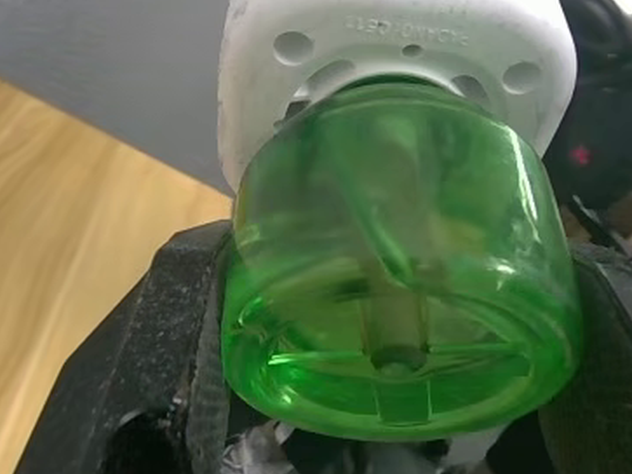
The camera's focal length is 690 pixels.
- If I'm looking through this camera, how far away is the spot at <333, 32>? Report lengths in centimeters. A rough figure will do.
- It's about 9 centimeters away.
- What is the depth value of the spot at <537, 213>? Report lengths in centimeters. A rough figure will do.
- Looks like 8 centimeters.
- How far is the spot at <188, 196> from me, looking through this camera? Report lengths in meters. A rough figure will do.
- The camera is 0.59 meters from the spot at <188, 196>.
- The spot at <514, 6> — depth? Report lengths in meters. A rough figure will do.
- That's 0.09 meters.
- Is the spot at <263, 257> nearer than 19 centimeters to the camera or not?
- Yes.
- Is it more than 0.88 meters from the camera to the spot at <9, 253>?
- No.
